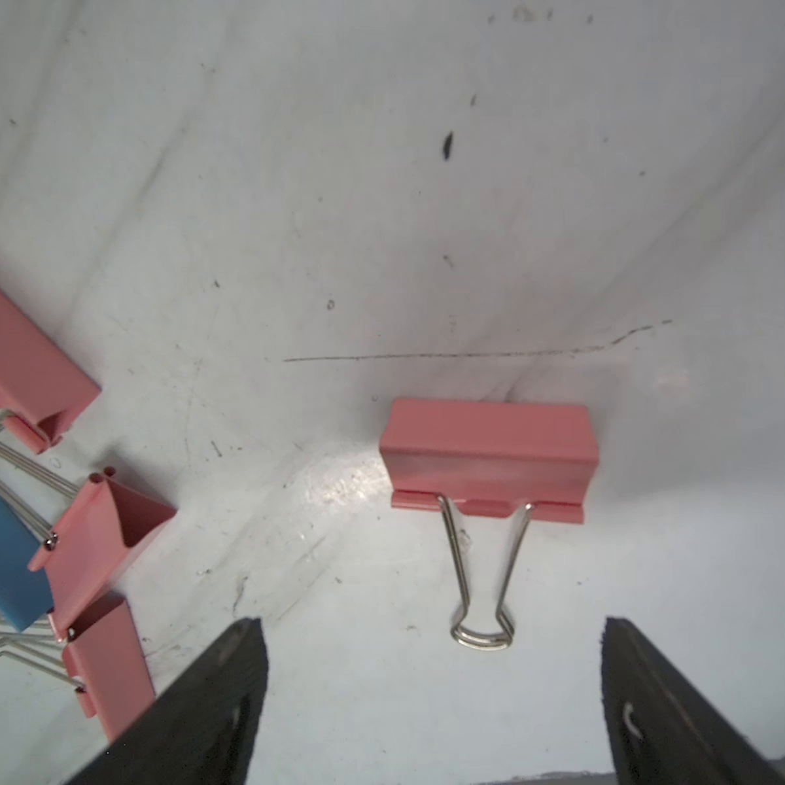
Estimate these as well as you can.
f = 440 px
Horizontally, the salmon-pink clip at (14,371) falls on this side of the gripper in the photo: left
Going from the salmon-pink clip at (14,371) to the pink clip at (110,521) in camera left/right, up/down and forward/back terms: 19 mm right, 39 mm down and 9 mm forward.
